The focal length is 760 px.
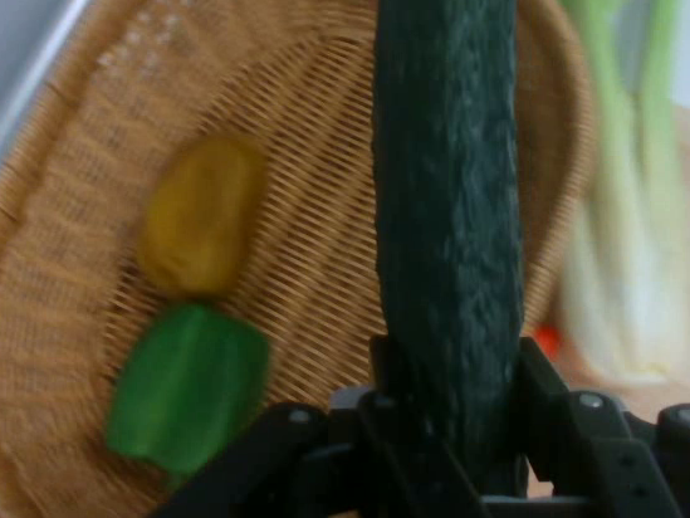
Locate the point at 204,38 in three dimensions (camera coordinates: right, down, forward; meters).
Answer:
(-0.079, -0.124, 0.423)

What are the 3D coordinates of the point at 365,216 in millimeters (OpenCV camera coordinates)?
(11, -23, 408)

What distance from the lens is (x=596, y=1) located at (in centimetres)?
40.7

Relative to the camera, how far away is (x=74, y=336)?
0.40 metres

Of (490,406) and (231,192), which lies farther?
(231,192)

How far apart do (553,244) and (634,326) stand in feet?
0.23

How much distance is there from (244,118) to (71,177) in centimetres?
10.0

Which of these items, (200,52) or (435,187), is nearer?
(435,187)

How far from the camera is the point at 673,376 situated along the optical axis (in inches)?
14.76

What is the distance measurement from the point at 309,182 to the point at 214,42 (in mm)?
98

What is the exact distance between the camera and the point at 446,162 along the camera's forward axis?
0.458ft

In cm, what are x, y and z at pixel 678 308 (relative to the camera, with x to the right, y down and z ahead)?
(16.1, 2.4, 37.5)

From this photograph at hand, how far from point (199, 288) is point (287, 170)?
0.273 feet

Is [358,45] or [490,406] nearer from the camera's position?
[490,406]

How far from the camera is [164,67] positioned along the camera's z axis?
1.369 feet

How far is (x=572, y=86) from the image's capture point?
35.2cm

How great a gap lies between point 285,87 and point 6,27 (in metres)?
0.18

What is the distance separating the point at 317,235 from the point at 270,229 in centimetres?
2.6

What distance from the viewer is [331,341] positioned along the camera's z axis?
15.68 inches

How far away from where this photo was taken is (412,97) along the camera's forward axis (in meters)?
0.14

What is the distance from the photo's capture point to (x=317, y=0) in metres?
0.43
